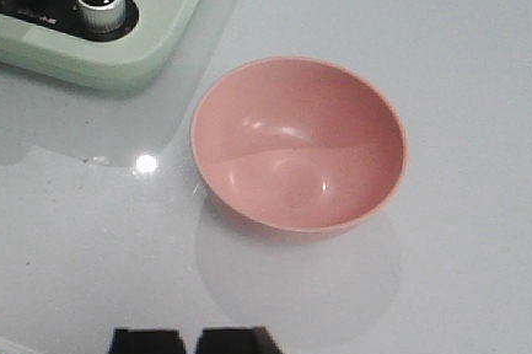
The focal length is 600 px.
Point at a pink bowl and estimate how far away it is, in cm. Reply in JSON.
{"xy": [299, 145], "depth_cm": 42.1}
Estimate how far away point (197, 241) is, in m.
0.409
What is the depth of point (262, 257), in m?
0.403
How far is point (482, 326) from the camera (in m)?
0.382
